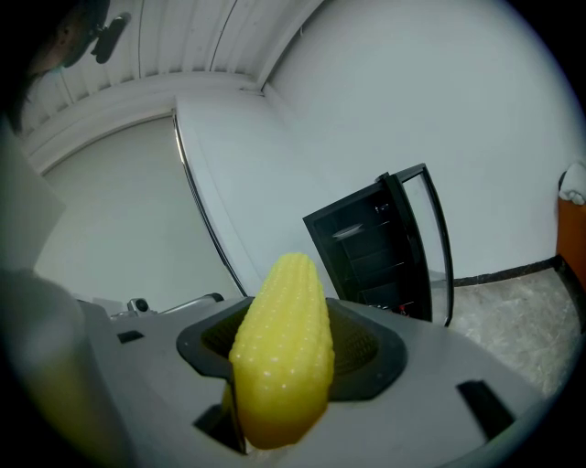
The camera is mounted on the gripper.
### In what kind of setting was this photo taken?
The photo was taken indoors, in a room with plain, pale walls.

### Is it the case that point <250, 262> lies farther from the camera than point <292, 182>? (Y/N)
N

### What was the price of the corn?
The price of the corn cannot be determined from the photo.

### Is point <297, 152> nearer to the point the photo was taken from than the black fridge seen at <374, 251>? (Y/N)
N

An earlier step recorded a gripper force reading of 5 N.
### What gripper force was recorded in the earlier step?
The recorded gripper force was 5 N.

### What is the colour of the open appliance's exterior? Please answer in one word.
Black

### Please tell me the depth of point <200, 227> as seen from the camera.
93.2 centimetres

